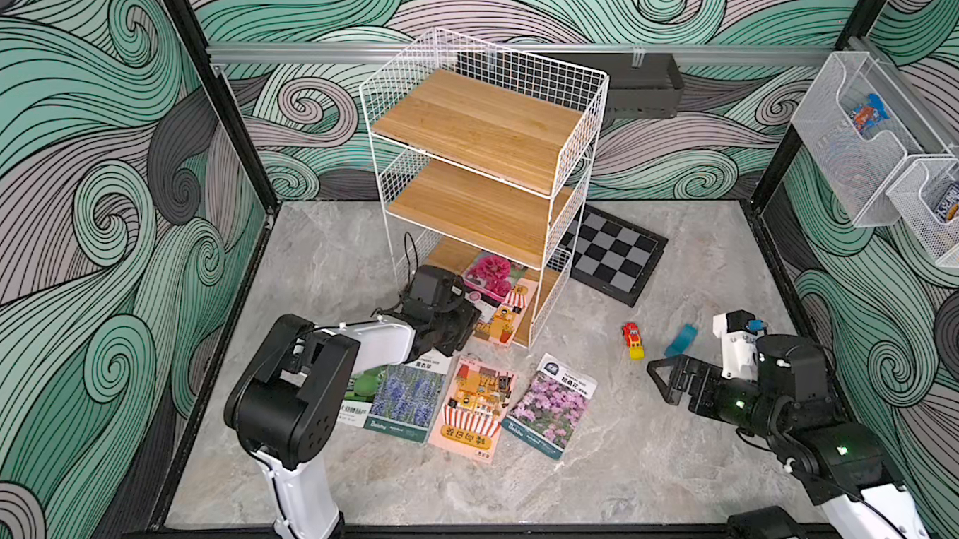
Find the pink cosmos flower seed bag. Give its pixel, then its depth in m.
(550, 410), 0.902 m
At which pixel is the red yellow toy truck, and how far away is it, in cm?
(631, 332), 97.8 cm
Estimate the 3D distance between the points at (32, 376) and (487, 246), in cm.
61.2
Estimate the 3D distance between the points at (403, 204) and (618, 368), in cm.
49.9
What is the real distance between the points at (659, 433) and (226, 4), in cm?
107.7
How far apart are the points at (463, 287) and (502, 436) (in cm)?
30.7
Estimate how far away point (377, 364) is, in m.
0.644
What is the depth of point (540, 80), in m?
0.798
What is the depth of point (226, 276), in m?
1.094
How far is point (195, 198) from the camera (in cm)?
97.7
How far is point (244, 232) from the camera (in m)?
1.167
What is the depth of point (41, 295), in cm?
64.0
